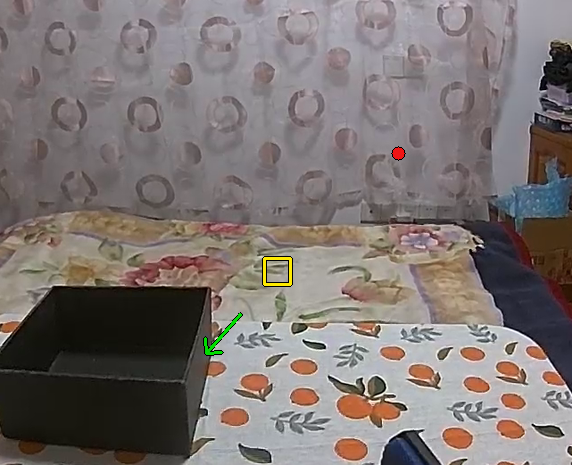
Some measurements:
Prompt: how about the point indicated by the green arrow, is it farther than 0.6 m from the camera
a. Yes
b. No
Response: b

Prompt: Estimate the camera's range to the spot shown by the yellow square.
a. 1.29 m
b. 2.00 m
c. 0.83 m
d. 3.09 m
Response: a

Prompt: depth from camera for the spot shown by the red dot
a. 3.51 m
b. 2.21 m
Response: b

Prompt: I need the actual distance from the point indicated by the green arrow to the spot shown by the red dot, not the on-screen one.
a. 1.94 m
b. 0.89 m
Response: a

